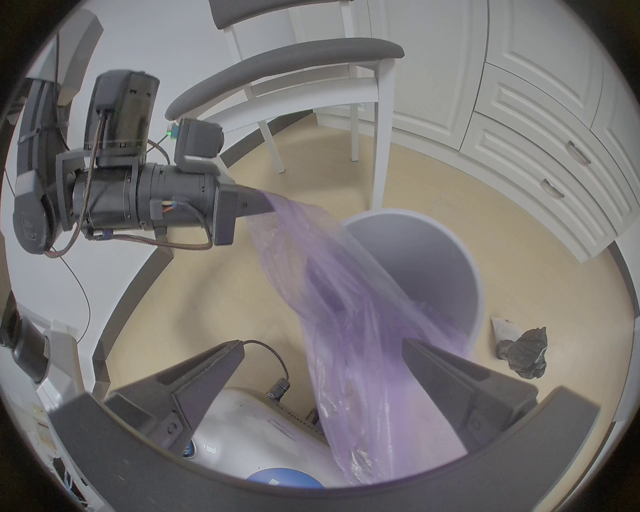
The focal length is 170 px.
Input: Which of pixel column 208, row 185 or pixel column 275, row 408 is the shorter distance from the camera?
Output: Pixel column 208, row 185
Input: Find the distance between pixel column 337, row 209 and the camera. (in cm)
Output: Approximately 56.0cm
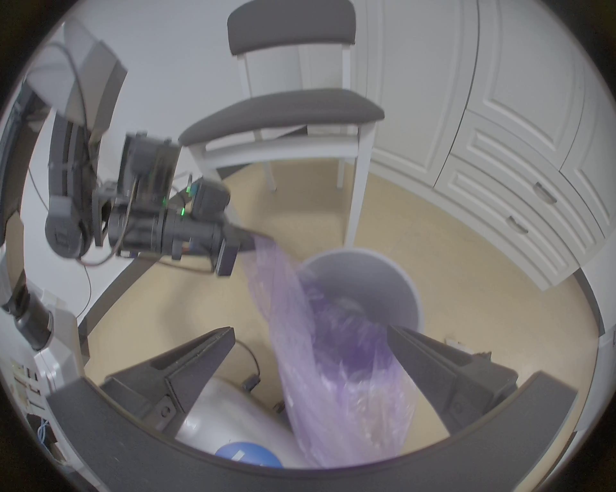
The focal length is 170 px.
Input: Which of pixel column 447, row 307 or pixel column 268, row 249 is the shorter distance from the camera?
Output: Pixel column 268, row 249
Input: Find the distance between pixel column 355, row 207 and the camera. (in cm)
Output: Approximately 38.8cm
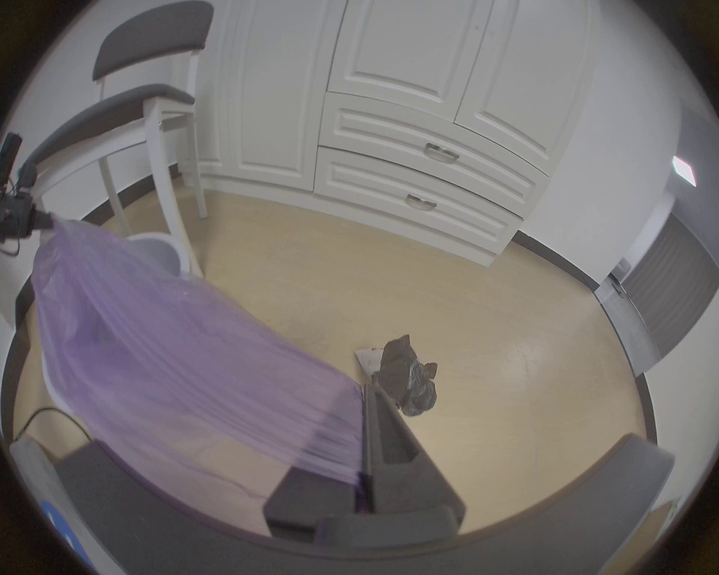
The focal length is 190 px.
Input: Which of pixel column 345, row 173 or pixel column 460, row 256 is the shorter distance from the camera?
Output: Pixel column 345, row 173
Input: Find the distance between pixel column 265, row 178 and the camera. (in cm)
Output: Approximately 68.0cm
